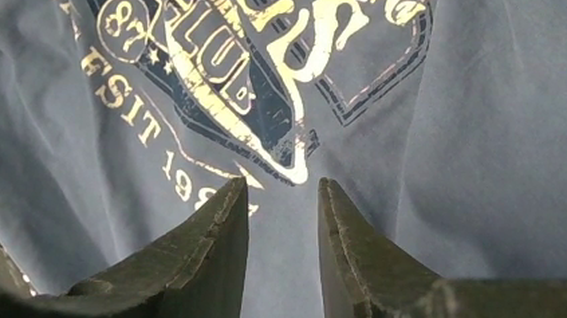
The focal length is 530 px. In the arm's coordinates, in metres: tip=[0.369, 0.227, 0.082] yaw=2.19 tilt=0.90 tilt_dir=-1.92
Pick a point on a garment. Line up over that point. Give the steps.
Garment: pixel (148, 43)
Going straight down, the gripper lands at: (369, 156)
Error right in the image ≈ -0.127 m
Error up in the image ≈ 0.039 m
Image right, in the arm's axes = (cos(yaw), sin(yaw)) = (cos(2.19), sin(2.19)) = (-0.580, 0.814)
Image up, in the arm's axes = (-sin(yaw), cos(yaw)) = (-0.814, -0.580)
Move = error right × image right + error up × image up = -0.127 × (-0.580, 0.814) + 0.039 × (-0.814, -0.580) = (0.042, -0.126) m
Target = tip + move = (0.369, 0.227) + (0.042, -0.126) = (0.411, 0.101) m
Length of the move = √(0.042² + (-0.126)²) = 0.133 m
Lined up already (within 0.02 m)? 0.133 ≥ 0.02, so no
